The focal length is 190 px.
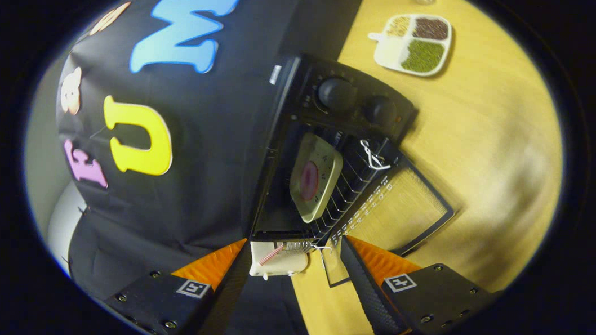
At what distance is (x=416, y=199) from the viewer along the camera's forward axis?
17.3 centimetres

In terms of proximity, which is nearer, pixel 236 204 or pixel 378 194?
pixel 378 194

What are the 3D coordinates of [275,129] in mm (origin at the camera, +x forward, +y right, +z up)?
(178, -22, 44)

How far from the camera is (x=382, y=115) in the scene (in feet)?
0.58

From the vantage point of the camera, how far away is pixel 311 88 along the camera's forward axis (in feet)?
0.50

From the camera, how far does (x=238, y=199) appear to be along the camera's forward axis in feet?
2.08

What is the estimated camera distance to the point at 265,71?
368 mm

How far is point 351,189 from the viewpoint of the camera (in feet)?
0.80

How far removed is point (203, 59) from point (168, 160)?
0.35 meters

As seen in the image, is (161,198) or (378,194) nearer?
(378,194)

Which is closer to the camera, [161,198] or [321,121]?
[321,121]

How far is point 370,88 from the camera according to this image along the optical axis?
16.6cm

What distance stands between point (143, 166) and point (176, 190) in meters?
0.16

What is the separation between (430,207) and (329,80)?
0.18 m

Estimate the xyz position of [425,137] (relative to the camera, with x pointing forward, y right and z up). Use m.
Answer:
(0.198, 0.174, 0.046)

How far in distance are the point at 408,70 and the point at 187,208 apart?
80.8 cm

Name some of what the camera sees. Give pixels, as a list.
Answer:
- open oven (334, 145)

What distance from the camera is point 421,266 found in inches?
6.44
